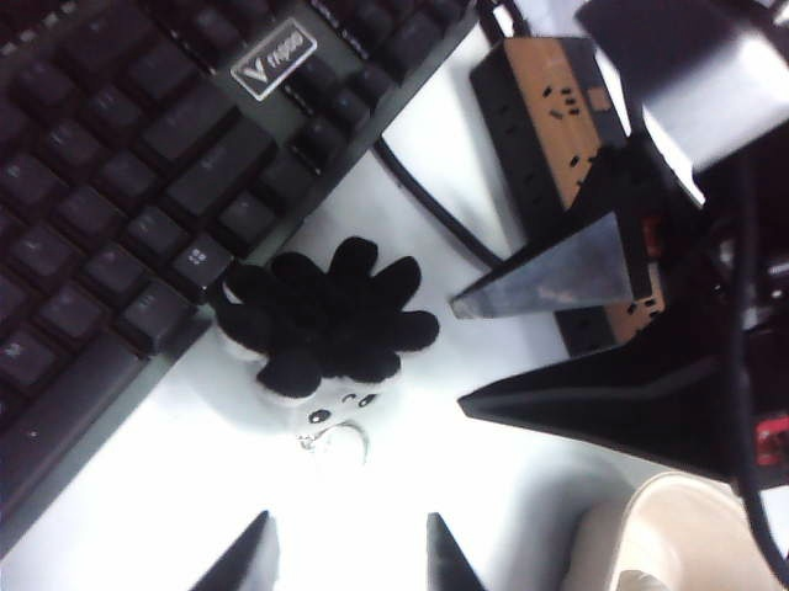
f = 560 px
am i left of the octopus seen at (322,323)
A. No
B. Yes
A
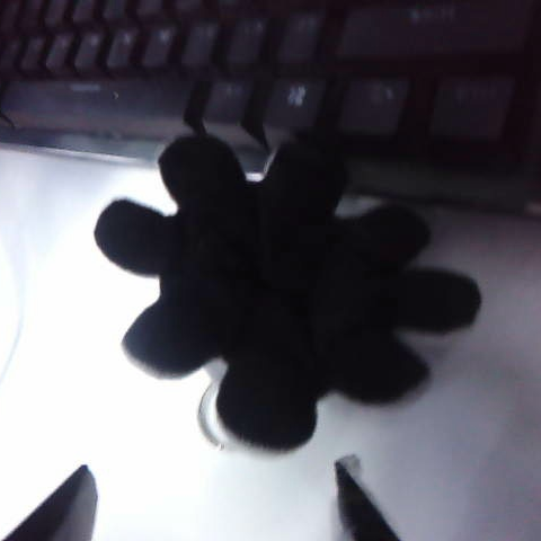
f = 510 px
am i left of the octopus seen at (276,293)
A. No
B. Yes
B
